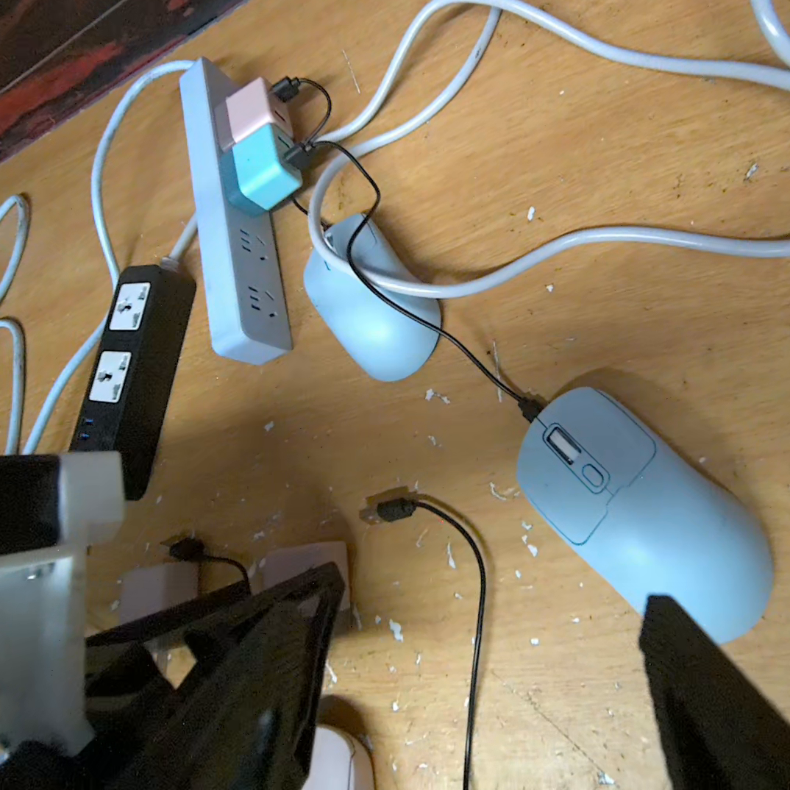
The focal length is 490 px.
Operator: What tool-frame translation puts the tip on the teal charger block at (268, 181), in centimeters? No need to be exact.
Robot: Left by 13 centimetres, up by 3 centimetres, forward by 27 centimetres
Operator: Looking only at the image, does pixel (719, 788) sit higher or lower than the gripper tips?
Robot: Lower
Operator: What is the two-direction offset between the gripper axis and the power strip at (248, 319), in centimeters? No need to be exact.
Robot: Left by 14 centimetres, down by 4 centimetres
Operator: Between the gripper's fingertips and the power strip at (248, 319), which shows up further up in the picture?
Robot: The power strip at (248, 319)
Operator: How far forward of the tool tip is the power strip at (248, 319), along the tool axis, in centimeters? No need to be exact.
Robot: 22 centimetres
